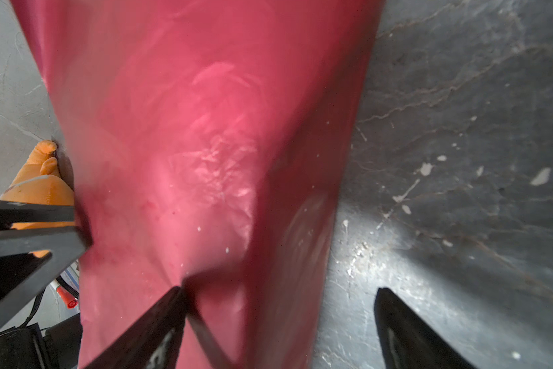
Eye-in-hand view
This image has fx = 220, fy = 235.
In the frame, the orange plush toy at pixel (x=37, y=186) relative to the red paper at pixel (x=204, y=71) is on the left.
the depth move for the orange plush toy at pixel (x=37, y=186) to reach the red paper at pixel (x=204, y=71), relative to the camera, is closer
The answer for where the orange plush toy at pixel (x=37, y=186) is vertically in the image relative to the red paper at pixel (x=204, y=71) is down.
